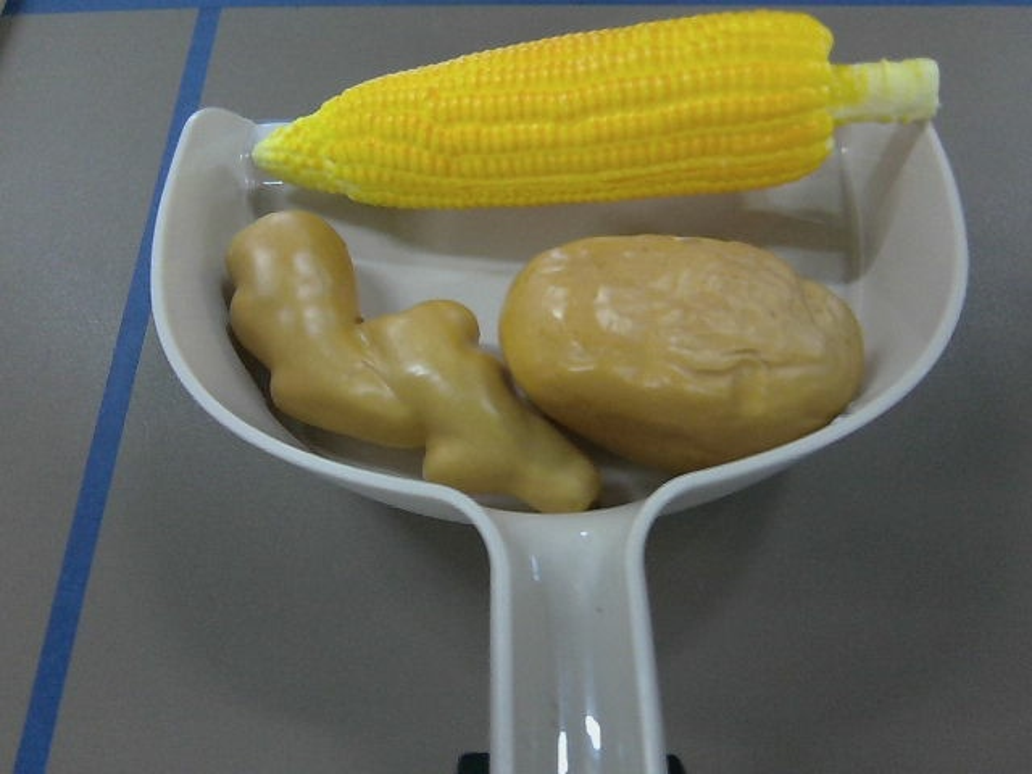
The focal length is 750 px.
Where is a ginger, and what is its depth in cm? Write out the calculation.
Location: (407, 379)
Edges: (229, 270), (596, 495)
Size in the image = √((596 − 229)² + (495 − 270)²) = 430 px
Real size ≈ 11.7 cm
Distance = focal length × real size ÷ size in the image = 750 × 11.7 ÷ 430 = 20.4 cm
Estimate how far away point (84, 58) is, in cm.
32.6
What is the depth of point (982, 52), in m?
0.30
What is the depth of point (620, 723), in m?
0.13
